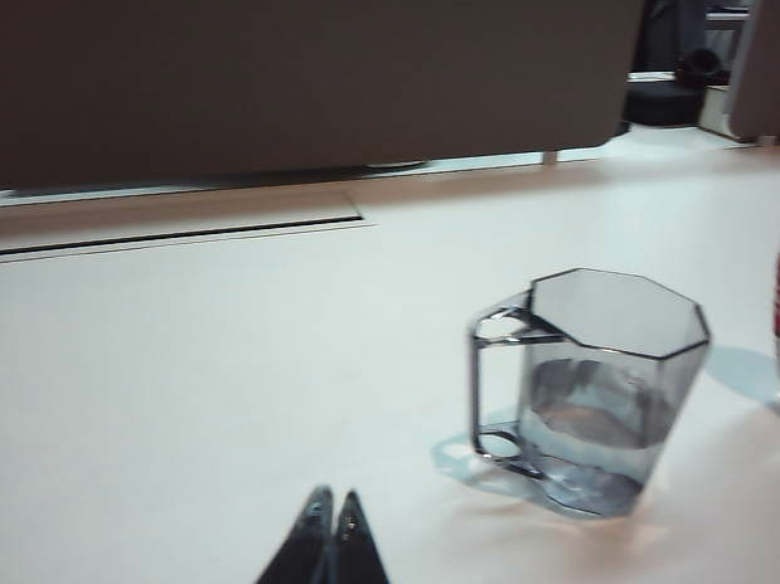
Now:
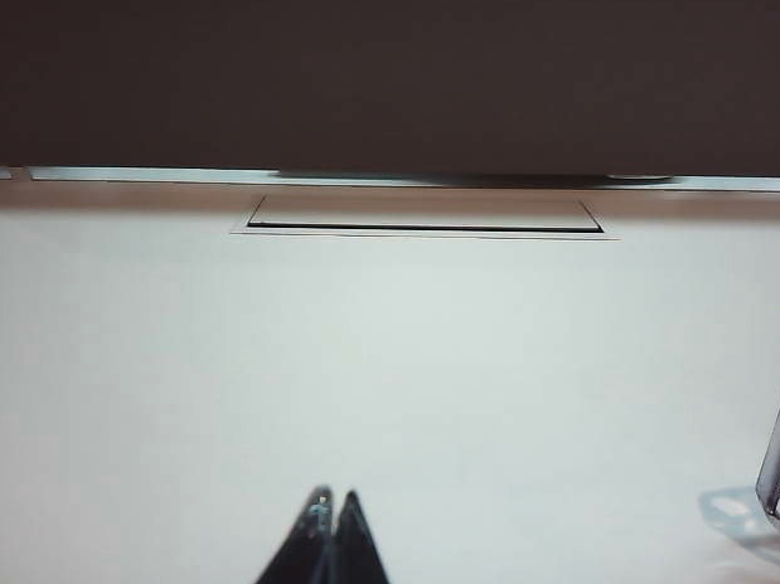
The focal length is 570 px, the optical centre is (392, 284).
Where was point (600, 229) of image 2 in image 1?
[360, 217]
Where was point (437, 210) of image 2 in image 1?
[201, 215]
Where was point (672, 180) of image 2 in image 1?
[426, 164]
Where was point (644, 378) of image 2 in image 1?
[392, 350]
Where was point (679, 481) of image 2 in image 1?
[416, 438]
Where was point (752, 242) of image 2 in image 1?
[489, 213]
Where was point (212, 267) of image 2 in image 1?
out of view
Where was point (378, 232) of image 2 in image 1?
[132, 245]
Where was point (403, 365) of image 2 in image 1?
[153, 383]
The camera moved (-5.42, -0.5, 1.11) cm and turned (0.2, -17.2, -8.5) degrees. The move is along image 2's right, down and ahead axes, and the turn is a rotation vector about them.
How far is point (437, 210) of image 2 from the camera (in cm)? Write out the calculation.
Match in image 1: (201, 215)
Lens distortion: small
Corrected for the turn = (201, 215) rotated by (-0.2, 17.2, 8.5) degrees = (390, 207)
Shift in x = 390 − 437 = -47 px
Pixels from centre = 390 − 392 = -2 px
Depth = (focal length × move right − pixels from centre × move ahead) / shift = (570 × (-5.42) − (-2) × 1.11) / (-47) = (-3089.4 − (-2.22)) / (-47) = -3087.18 / (-47) = 65.7 cm
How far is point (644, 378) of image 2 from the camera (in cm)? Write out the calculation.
Match in image 1: (392, 350)
Lens distortion: small
Corrected for the turn = (392, 350) rotated by (-0.2, 17.2, 8.5) degrees = (557, 367)
Shift in x = 557 − 644 = -87 px
Pixels from centre = 557 − 392 = 165 px
Depth = (focal length × move right − pixels from centre × move ahead) / shift = (570 × (-5.42) − 165 × 1.11) / (-87) = (-3089.4 − 183.15) / (-87) = -3272.55 / (-87) = 37.6 cm
